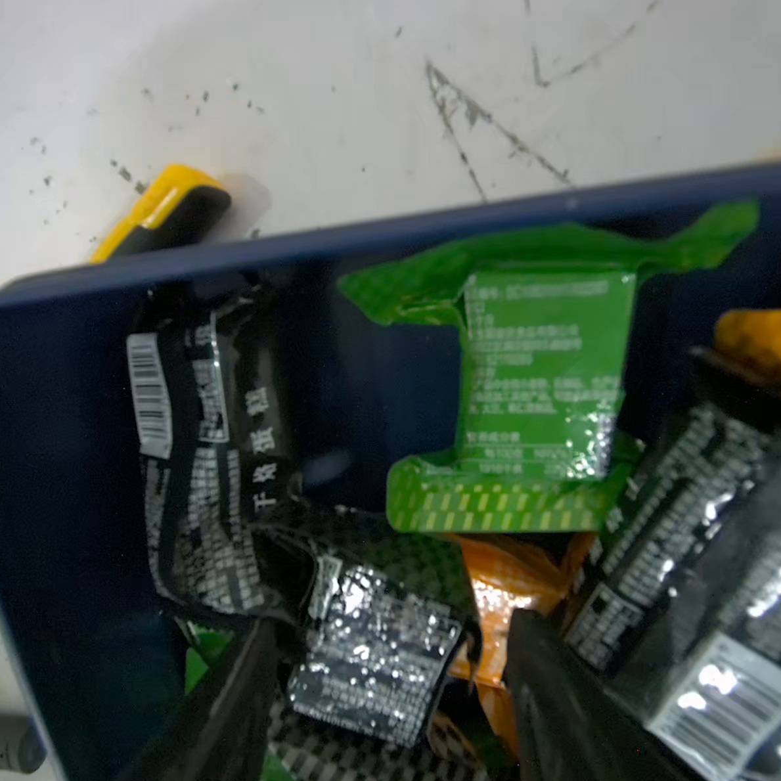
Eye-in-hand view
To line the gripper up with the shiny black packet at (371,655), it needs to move 4 mm to the left.
